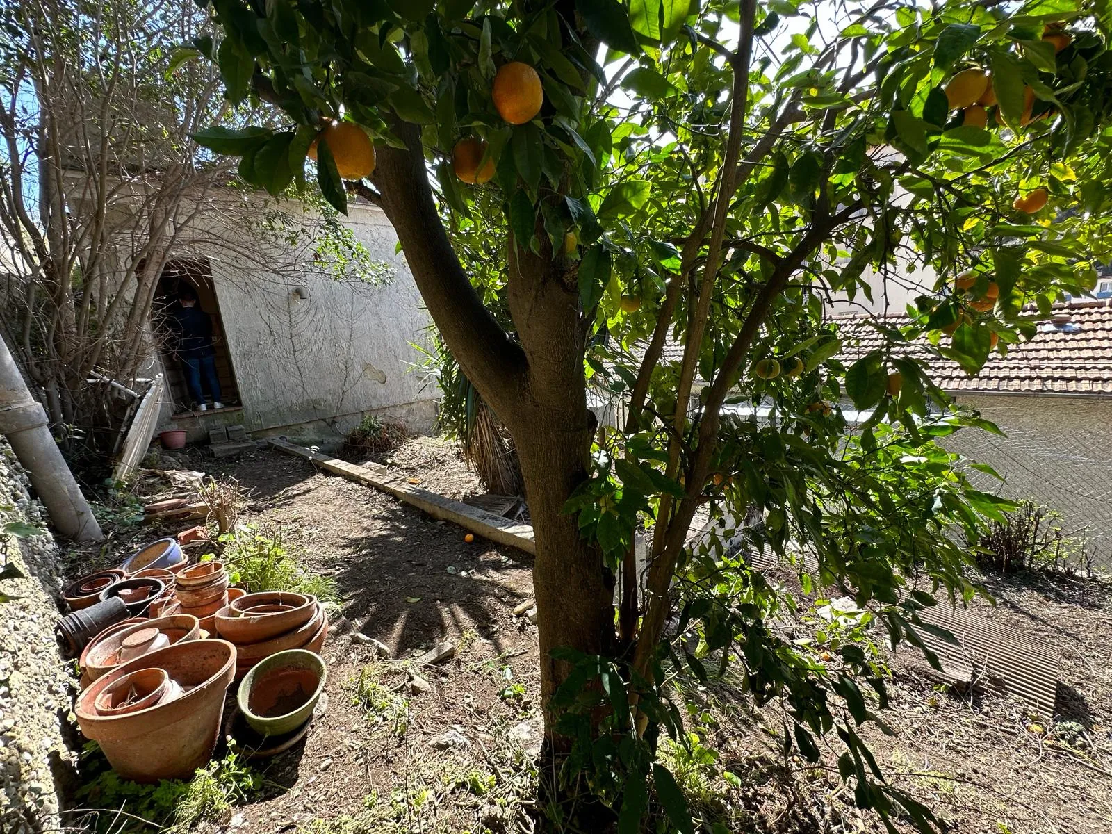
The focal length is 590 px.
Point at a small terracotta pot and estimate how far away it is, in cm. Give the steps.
Position in the image: (166, 721)
Edge pixels: (108, 762), (235, 653)
Apparent size = sqrt((235 - 108)^2 + (762 - 653)^2) = 167 px
Physical size: about 42.1 cm
Distance from the camera = focal length * physical size / apparent size = 590 * 42.1 / 167 = 148.7 cm
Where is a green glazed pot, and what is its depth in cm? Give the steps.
Position in the image: (281, 691)
Edge pixels: (247, 722), (320, 656)
Apparent size = sqrt((320 - 247)^2 + (722 - 656)^2) = 98 px
Physical size: about 28.8 cm
Distance from the camera = focal length * physical size / apparent size = 590 * 28.8 / 98 = 173.4 cm
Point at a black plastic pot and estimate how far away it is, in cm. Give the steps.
Position in the image: (89, 623)
Edge pixels: (60, 639), (125, 603)
Apparent size = sqrt((125 - 60)^2 + (639 - 603)^2) = 74 px
Physical size: about 22.8 cm
Distance from the camera = focal length * physical size / apparent size = 590 * 22.8 / 74 = 181.8 cm
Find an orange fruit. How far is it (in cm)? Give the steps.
Position in the image: (347, 149)
Edge pixels: (324, 129), (372, 172)
Apparent size = sqrt((372 - 324)^2 + (172 - 129)^2) = 64 px
Physical size: about 8.1 cm
Distance from the camera = focal length * physical size / apparent size = 590 * 8.1 / 64 = 74.7 cm
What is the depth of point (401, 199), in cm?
99.5
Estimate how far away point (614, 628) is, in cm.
119.1
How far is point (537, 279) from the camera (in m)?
0.97
